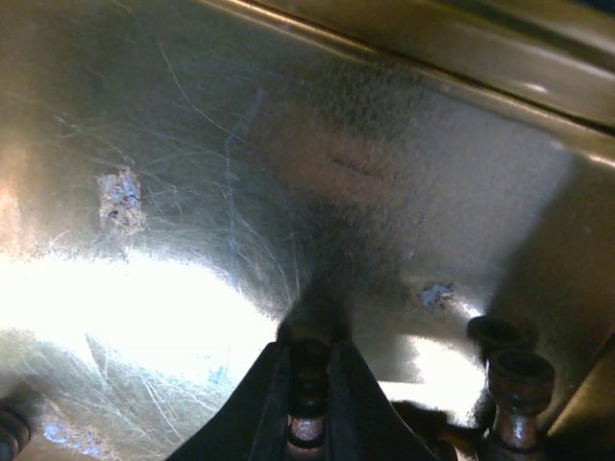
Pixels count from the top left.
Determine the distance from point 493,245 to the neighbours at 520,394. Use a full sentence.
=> Point 493,245 and the neighbours at 520,394 are 3.2 centimetres apart.
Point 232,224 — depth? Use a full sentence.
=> Along the camera's viewing axis, point 232,224 is 8.7 centimetres out.
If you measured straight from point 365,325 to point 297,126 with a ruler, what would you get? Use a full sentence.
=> The real-world distance between point 365,325 and point 297,126 is approximately 5.0 centimetres.
